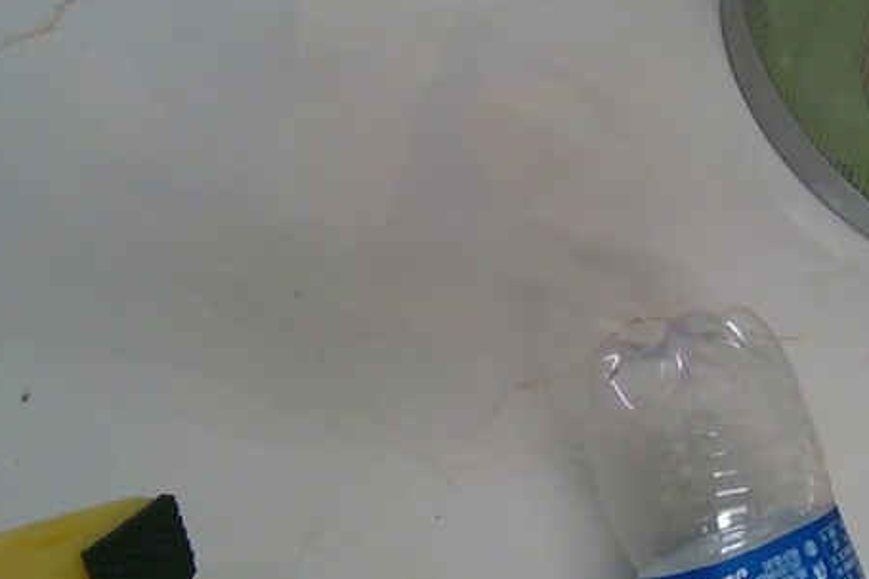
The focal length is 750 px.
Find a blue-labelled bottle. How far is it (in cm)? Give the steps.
Pixel: (705, 451)
Edge pixels: (638, 569), (832, 498)
Size in pixels = √((832 - 638)² + (569 - 498)²) = 207 px
Physical size ≈ 5.6 cm
Distance from the camera = focal length · physical size / size in pixels = 750 · 5.6 / 207 = 20.3 cm
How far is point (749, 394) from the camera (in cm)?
20.7
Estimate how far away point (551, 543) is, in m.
0.222
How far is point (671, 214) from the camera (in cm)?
29.0
